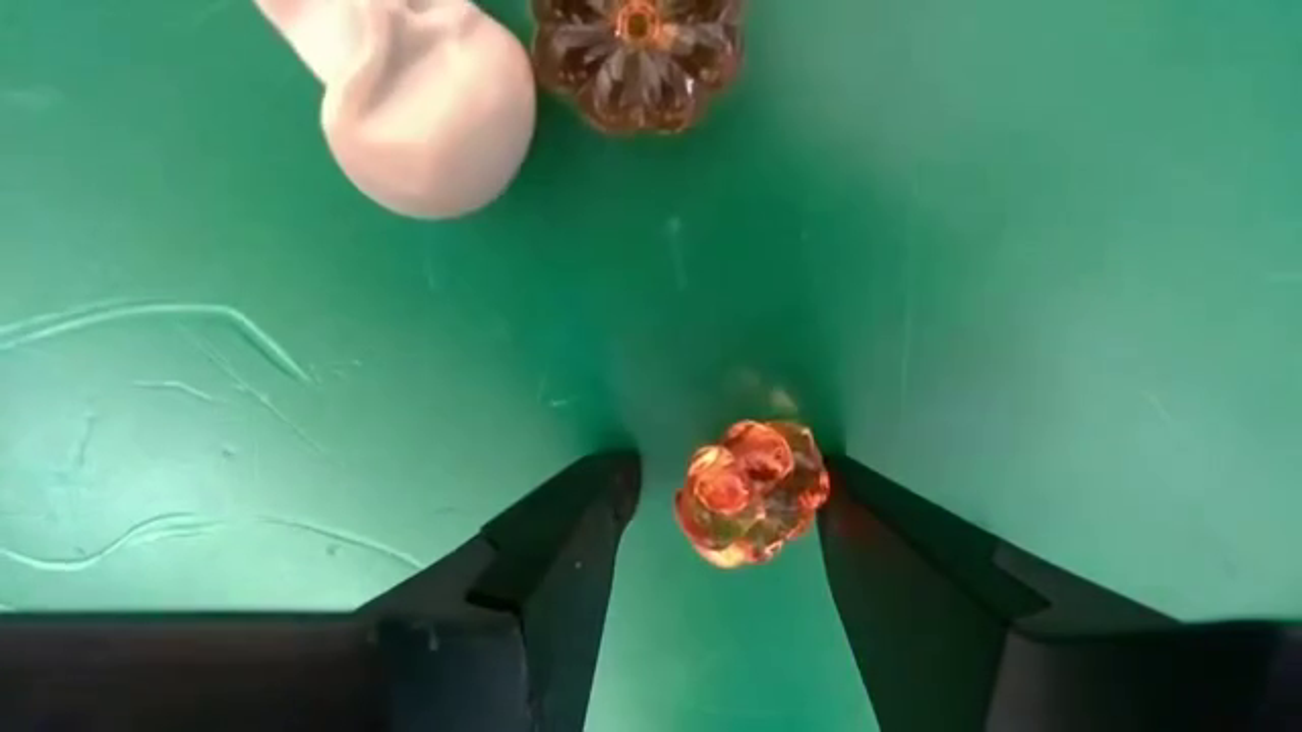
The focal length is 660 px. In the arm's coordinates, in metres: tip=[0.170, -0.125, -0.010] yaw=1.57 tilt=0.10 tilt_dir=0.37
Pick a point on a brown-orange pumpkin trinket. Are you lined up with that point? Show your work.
Brown-orange pumpkin trinket: at (635, 49)
Going straight down, the gripper lands at: (722, 482)
Offset right in the picture ≈ -0.013 m
Offset up in the picture ≈ 0.065 m
Picture right, in the arm's axes = (cos(yaw), sin(yaw)) = (cos(1.57), sin(1.57)) = (0.001, 1.000)
Picture up, in the arm's axes = (-sin(yaw), cos(yaw)) = (-1.000, 0.001)
Move = offset right × picture right + offset up × picture up = -0.013 × (0.001, 1.000) + 0.065 × (-1.000, 0.001) = (-0.065, -0.013) m
Goal = tip + move = (0.170, -0.125) + (-0.065, -0.013) = (0.105, -0.138) m
Distance to move = √((-0.065)² + (-0.013)²) = 0.066 m
Lined up (within 0.02 m)? 0.066 ≥ 0.02, so no
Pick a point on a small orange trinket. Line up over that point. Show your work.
Small orange trinket: at (751, 491)
Going straight down, the gripper lands at: (722, 482)
Offset right in the picture ≈ 0.003 m
Offset up in the picture ≈ 0.009 m
Picture right, in the arm's axes = (cos(yaw), sin(yaw)) = (cos(1.57), sin(1.57)) = (0.001, 1.000)
Picture up, in the arm's axes = (-sin(yaw), cos(yaw)) = (-1.000, 0.001)
Move = offset right × picture right + offset up × picture up = 0.003 × (0.001, 1.000) + 0.009 × (-1.000, 0.001) = (-0.009, 0.003) m
Goal = tip + move = (0.170, -0.125) + (-0.009, 0.003) = (0.161, -0.122) m
Distance to move = √((-0.009)² + 0.003²) = 0.009 m
Lined up already (within 0.02 m)? 0.009 < 0.02, so yes
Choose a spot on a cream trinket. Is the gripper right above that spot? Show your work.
Cream trinket: at (418, 102)
Going straight down, the gripper lands at: (722, 482)
Offset right in the picture ≈ -0.035 m
Offset up in the picture ≈ 0.060 m
Picture right, in the arm's axes = (cos(yaw), sin(yaw)) = (cos(1.57), sin(1.57)) = (0.001, 1.000)
Picture up, in the arm's axes = (-sin(yaw), cos(yaw)) = (-1.000, 0.001)
Move = offset right × picture right + offset up × picture up = -0.035 × (0.001, 1.000) + 0.060 × (-1.000, 0.001) = (-0.060, -0.035) m
Goal = tip + move = (0.170, -0.125) + (-0.060, -0.035) = (0.110, -0.160) m
Distance to move = √((-0.060)² + (-0.035)²) = 0.069 m
Lined up (within 0.02 m)? 0.069 ≥ 0.02, so no
